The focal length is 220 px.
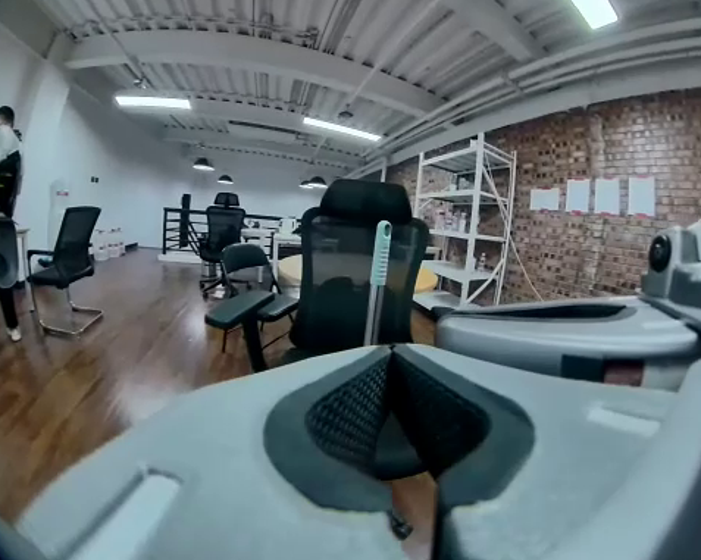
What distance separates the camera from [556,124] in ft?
4.108

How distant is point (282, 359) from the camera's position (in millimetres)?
805

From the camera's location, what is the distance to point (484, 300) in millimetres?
2310

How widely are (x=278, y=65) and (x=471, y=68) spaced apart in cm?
221.0

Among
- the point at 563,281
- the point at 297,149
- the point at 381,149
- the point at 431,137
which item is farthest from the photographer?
the point at 297,149

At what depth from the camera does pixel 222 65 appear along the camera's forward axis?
1.685 metres

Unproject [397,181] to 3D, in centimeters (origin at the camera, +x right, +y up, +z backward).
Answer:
(92.5, 200.7, -415.1)

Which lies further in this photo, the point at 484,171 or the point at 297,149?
the point at 297,149

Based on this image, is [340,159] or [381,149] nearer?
[381,149]

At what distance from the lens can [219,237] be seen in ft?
9.461

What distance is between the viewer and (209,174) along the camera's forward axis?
4.554m

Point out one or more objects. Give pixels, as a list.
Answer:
- white sheets (604, 196)

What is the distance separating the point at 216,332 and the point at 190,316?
50.9 cm

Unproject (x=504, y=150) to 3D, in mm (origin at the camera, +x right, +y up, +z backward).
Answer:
(1754, 1463, -1880)

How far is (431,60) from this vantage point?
1.643m

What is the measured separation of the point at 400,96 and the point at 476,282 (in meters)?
2.572

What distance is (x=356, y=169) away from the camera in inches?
211.90

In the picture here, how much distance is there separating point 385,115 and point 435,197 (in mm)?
2136
